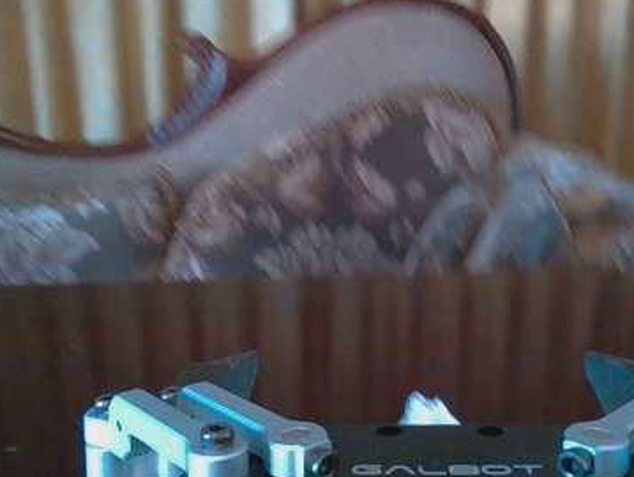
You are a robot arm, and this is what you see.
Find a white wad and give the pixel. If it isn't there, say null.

(426, 407)

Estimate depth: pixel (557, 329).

around 0.50m

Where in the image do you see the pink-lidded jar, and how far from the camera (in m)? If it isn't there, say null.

null

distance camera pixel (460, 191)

around 1.41m

